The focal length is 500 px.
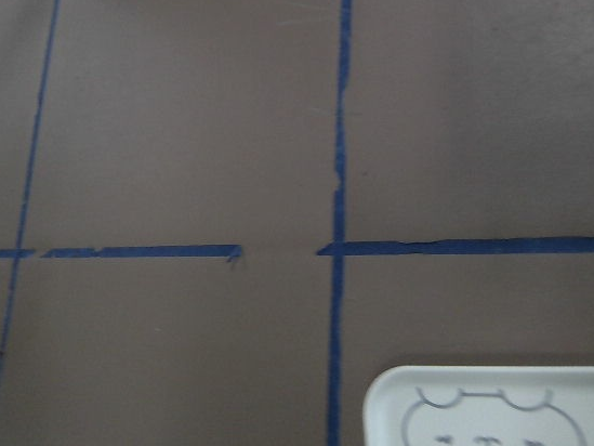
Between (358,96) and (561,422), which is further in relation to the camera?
(358,96)

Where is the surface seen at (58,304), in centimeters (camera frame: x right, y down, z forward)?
(-24.4, 8.4, 51.4)

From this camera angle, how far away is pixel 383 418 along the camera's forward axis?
0.333 meters

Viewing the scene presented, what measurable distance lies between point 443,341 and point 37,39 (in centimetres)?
60.7

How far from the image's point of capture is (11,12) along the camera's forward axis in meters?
0.672

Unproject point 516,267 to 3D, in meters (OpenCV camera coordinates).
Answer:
(0.138, 0.028, 0.317)

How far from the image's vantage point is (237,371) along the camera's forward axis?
1.306ft

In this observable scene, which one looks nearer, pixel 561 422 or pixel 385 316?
pixel 561 422

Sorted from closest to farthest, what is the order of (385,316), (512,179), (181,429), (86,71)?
1. (512,179)
2. (385,316)
3. (181,429)
4. (86,71)

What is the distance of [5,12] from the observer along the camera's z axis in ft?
2.226

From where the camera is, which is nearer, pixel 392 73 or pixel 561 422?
pixel 561 422

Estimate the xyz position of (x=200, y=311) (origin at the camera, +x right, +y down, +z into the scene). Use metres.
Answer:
(-0.082, 0.075, 0.427)

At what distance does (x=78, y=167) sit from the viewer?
1.776 feet

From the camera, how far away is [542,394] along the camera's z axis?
0.296 meters

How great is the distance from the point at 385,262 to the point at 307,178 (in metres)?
0.095

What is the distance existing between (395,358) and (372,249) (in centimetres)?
7.7

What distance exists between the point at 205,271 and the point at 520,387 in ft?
0.840

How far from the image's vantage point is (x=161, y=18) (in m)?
0.523

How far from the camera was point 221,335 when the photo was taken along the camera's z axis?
0.412 meters

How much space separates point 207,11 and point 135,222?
22.1 cm

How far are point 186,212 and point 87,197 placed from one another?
0.461 feet

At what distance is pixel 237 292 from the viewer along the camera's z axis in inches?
16.22

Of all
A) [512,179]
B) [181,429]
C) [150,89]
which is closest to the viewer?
[512,179]
